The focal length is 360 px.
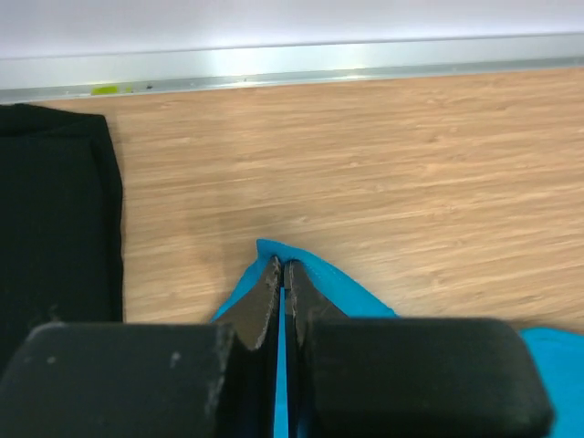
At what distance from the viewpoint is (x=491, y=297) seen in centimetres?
29.0

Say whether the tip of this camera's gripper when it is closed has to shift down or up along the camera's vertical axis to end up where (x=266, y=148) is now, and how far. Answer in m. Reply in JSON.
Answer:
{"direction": "up", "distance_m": 0.072}

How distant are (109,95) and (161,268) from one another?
126 millimetres

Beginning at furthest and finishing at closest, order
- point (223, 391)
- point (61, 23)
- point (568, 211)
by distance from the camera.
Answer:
1. point (568, 211)
2. point (61, 23)
3. point (223, 391)

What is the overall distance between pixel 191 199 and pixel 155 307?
0.257 feet

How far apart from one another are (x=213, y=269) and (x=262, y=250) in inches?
1.48

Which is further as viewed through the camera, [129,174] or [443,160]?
[443,160]

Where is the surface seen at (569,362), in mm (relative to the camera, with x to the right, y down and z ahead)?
(228, 116, 291)

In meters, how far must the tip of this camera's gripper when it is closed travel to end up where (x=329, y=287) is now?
0.106

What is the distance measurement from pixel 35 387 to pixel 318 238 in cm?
24.1

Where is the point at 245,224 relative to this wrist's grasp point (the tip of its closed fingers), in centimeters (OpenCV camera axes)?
(-3.1, -1.5, 10.9)

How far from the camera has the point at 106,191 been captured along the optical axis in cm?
23.5

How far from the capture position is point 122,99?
0.248m

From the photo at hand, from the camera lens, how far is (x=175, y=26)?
0.824 feet

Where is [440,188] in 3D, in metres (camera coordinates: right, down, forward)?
(0.118, -0.026, 0.287)

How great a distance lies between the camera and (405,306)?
0.909 ft

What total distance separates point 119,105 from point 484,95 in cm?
28.7

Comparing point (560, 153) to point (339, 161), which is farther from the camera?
point (560, 153)

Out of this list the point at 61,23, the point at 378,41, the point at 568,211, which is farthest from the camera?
the point at 568,211

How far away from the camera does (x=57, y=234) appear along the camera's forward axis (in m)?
0.225

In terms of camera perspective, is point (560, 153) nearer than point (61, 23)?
No

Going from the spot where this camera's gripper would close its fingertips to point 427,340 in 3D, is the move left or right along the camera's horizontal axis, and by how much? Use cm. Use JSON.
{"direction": "right", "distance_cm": 1.6}

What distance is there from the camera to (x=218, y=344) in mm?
33

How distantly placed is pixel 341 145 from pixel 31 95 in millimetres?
220

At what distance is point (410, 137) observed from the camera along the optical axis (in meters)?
0.284

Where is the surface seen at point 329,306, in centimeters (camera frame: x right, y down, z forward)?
(1.0, 2.2, 9.3)

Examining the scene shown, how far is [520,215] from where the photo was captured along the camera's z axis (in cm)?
29.8
